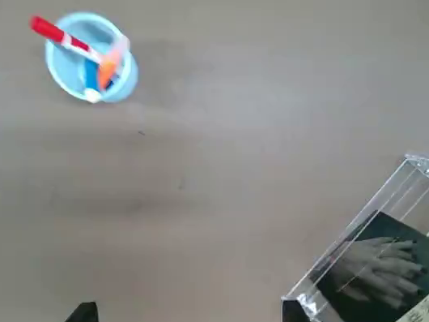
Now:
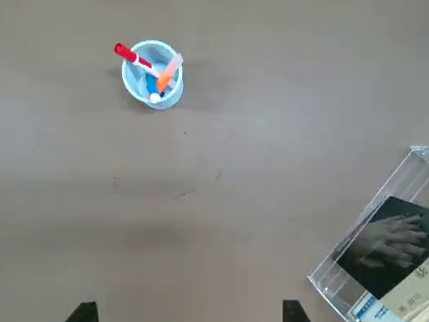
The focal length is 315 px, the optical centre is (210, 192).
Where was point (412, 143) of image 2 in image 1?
[408, 151]
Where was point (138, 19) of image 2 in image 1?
out of view
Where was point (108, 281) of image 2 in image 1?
[51, 306]
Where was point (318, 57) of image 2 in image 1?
[306, 42]
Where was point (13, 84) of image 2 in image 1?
out of view
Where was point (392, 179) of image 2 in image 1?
[382, 191]
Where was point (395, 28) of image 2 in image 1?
[400, 10]
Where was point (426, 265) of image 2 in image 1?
[421, 310]
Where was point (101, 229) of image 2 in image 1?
[39, 246]
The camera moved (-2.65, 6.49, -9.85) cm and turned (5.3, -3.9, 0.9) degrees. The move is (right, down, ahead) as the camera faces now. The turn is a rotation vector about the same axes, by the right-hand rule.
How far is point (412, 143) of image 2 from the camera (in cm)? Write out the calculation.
In image 1: (408, 151)
Lens distortion: small
With the camera's turn undone = (408, 151) rotated by (-5.3, 3.9, -0.9) degrees = (437, 176)
Shift in y = 176 - 143 = 33 px
Pixels from centre = 176 - 192 = -16 px
Depth = (focal length · move down - pixels from centre · move ahead) / shift = (315 · 6.49 - (-16) · (-9.85)) / 33 = (2044.35 - 157.6) / 33 = 1886.75 / 33 = 57.2 cm
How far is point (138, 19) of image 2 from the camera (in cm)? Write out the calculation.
In image 1: out of view, so can't triangulate
Depth by eye ≈ 54.8 cm
